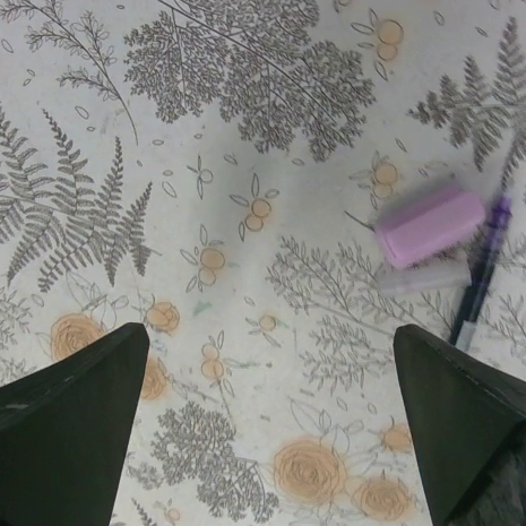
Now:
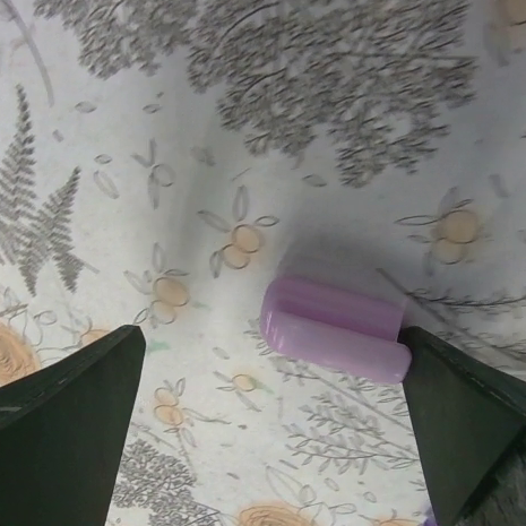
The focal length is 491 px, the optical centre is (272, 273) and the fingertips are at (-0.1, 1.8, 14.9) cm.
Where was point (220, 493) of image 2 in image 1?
[256, 441]
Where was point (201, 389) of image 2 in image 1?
[237, 337]
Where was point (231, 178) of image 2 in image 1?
[248, 170]
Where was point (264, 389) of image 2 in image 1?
[282, 325]
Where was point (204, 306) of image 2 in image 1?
[236, 265]
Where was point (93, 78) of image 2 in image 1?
[163, 124]
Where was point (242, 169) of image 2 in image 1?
[254, 163]
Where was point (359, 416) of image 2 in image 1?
[351, 332]
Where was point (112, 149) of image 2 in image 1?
[173, 165]
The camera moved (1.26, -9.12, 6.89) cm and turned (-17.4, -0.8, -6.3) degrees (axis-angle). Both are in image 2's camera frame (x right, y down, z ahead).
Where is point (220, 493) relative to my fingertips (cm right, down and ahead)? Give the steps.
Match in image 1: (256, 441)
Lens distortion: small
With the camera's turn undone = (256, 441) rotated by (17.4, 0.8, 6.3) degrees = (254, 284)
Disparity in y = 284 - 493 = -209 px
Pixels from centre = 284 - 273 = 11 px
Depth = (focal length · move down - pixels from centre · move ahead) / disparity = (491 · (-9.12) - 11 · 6.89) / (-209) = (-4477.92 - 75.79) / (-209) = -4553.71 / (-209) = 21.8 cm
Right of the camera = (x - centre x) · depth / focal length = (220 - 272) · 21.8 / 491 = -2.3 cm
Down from the camera = (y - centre y) · depth / focal length = (493 - 273) · 21.8 / 491 = 9.8 cm
From the fingertips = (right, down, depth) - fingertips = (-2.3, 9.8, 21.8) - (-0.1, 1.8, 14.9) = (-2.2, 8.0, 6.9) cm
Would closing now pinch that exact spot? no
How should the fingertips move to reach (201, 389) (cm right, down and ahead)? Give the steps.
Match in image 1: (237, 337)
Lens distortion: small
With the camera's turn undone = (237, 337) rotated by (17.4, 0.8, 6.3) degrees = (245, 183)
Disparity in y = 183 - 389 = -206 px
Pixels from centre = 183 - 273 = -90 px
Depth = (focal length · move down - pixels from centre · move ahead) / disparity = (491 · (-9.12) - (-90) · 6.89) / (-206) = (-4477.92 - (-620.1)) / (-206) = -3857.82 / (-206) = 18.7 cm
Right of the camera = (x - centre x) · depth / focal length = (201 - 272) · 18.7 / 491 = -2.7 cm
Down from the camera = (y - centre y) · depth / focal length = (389 - 273) · 18.7 / 491 = 4.4 cm
From the fingertips = (right, down, depth) - fingertips = (-2.7, 4.4, 18.7) - (-0.1, 1.8, 14.9) = (-2.6, 2.6, 3.8) cm
Would closing now pinch that exact spot? no
